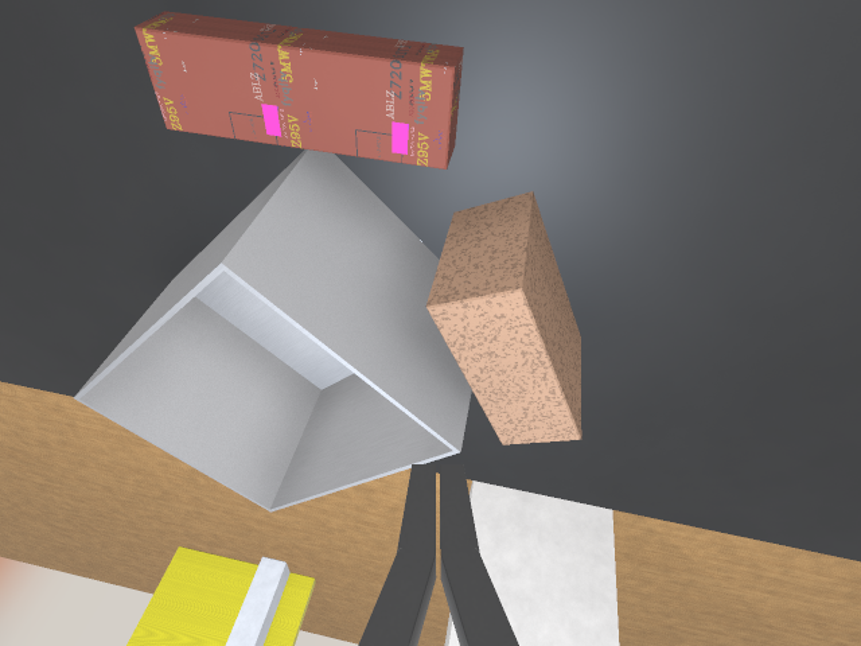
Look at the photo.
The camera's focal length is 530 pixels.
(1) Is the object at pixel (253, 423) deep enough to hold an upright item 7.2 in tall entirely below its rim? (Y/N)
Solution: N
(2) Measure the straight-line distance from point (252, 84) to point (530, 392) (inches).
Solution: about 6.8 in
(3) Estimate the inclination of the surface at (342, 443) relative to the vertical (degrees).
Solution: about 0°
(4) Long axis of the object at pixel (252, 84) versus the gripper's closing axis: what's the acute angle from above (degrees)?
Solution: about 4°
